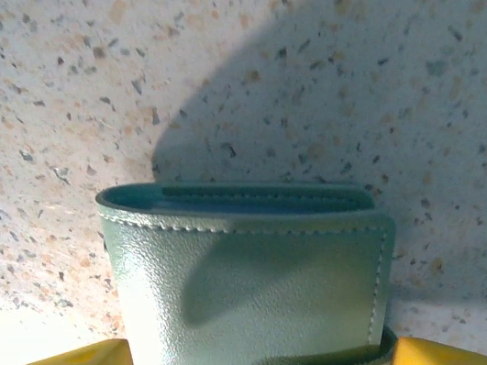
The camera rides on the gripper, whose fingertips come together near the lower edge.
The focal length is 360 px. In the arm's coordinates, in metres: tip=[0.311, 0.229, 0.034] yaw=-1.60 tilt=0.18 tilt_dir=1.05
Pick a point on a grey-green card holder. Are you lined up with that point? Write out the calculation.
Grey-green card holder: at (247, 304)
Spot straight below the gripper: (261, 357)
Error right in the image ≈ -0.003 m
Error up in the image ≈ 0.017 m
Image right, in the arm's axes = (cos(yaw), sin(yaw)) = (cos(-1.60), sin(-1.60)) = (-0.029, -1.000)
Image up, in the arm's axes = (-sin(yaw), cos(yaw)) = (1.000, -0.029)
Move = error right × image right + error up × image up = -0.003 × (-0.029, -1.000) + 0.017 × (1.000, -0.029) = (0.017, 0.003) m
New position = tip + move = (0.311, 0.229) + (0.017, 0.003) = (0.328, 0.232) m
Distance to move = √(0.017² + 0.003²) = 0.017 m
Lined up (within 0.02 m)? 0.017 < 0.02, so yes
